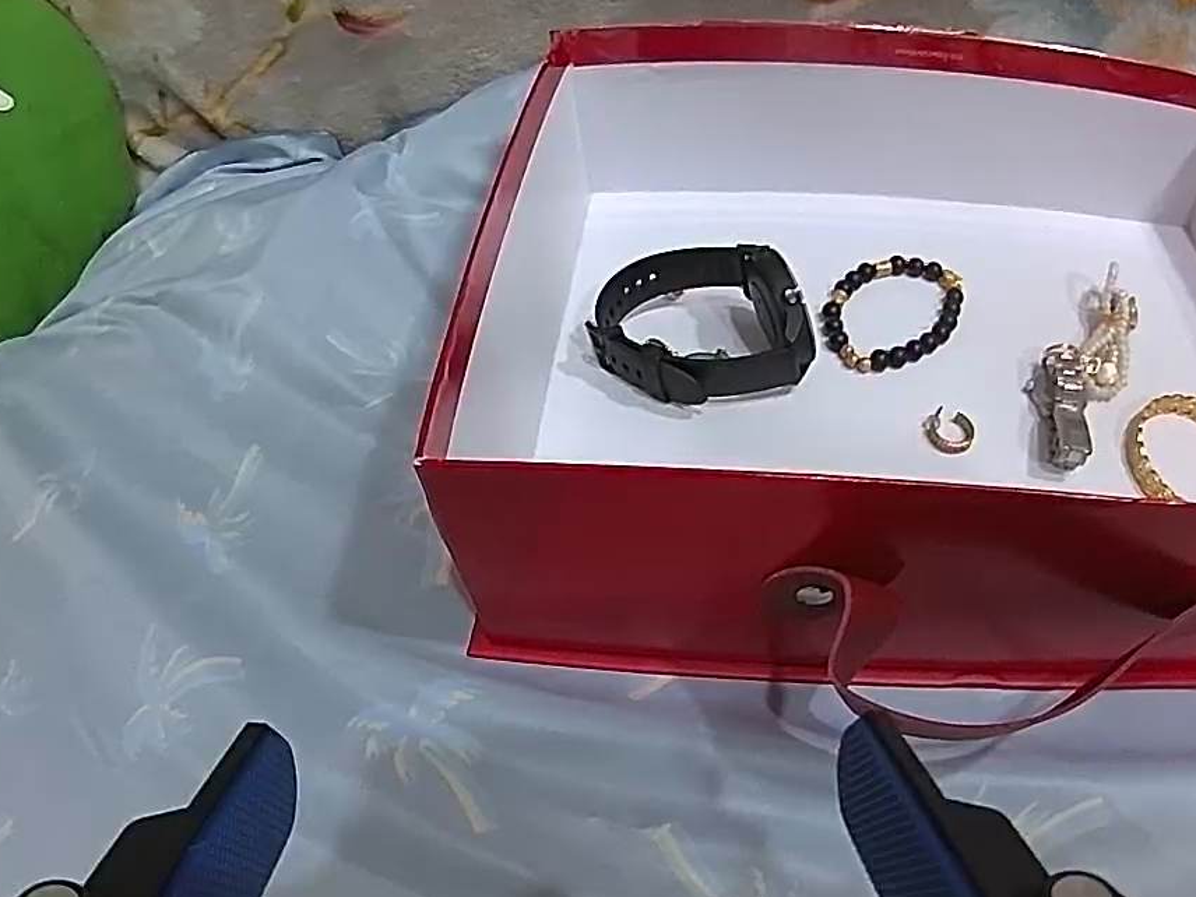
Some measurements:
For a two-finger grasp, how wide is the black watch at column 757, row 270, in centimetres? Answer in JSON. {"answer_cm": 7.8}
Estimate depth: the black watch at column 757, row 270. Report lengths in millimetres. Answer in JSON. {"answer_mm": 296}
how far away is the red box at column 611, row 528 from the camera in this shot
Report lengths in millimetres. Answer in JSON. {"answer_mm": 203}
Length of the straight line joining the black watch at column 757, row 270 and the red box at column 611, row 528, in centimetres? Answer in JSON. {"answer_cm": 14.1}
